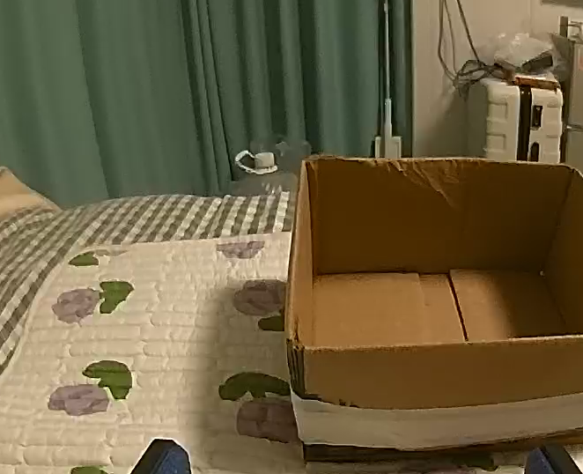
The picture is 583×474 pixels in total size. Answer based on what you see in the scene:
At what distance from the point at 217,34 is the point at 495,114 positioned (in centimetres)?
118.1

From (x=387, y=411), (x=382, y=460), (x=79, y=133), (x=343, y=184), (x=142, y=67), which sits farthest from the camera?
(x=142, y=67)

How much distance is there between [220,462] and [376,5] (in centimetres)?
205.3

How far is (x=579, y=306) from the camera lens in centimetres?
36.8

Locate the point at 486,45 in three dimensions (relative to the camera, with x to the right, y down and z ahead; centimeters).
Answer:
(67.1, -70.2, 176.8)

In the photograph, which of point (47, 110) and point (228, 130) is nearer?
point (47, 110)

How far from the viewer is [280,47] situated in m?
2.14

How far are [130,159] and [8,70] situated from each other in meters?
0.63

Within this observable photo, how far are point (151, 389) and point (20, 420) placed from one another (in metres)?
0.10

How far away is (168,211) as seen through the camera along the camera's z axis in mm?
603

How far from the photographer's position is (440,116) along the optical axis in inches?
82.17

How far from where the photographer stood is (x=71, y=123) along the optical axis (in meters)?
1.42

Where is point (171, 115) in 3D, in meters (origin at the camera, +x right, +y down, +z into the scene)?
(-0.476, -0.480, 2.072)

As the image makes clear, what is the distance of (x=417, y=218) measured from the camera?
414 mm

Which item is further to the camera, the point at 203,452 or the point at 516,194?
the point at 516,194

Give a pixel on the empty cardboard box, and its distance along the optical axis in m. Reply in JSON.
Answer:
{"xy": [476, 379], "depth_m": 0.250}

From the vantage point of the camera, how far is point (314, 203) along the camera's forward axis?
1.328 feet

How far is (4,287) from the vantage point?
0.48 metres
